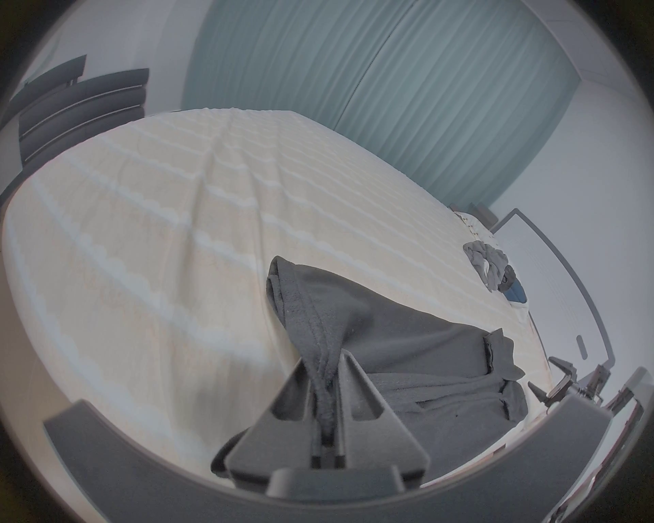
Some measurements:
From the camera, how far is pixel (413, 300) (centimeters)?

24.4 centimeters.

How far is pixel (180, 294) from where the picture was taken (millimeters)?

109 millimeters.

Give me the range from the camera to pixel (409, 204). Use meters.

0.585 meters.

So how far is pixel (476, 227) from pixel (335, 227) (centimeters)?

139.2 centimeters.

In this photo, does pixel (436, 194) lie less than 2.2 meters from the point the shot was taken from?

Yes.

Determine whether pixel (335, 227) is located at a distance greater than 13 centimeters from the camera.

Yes.

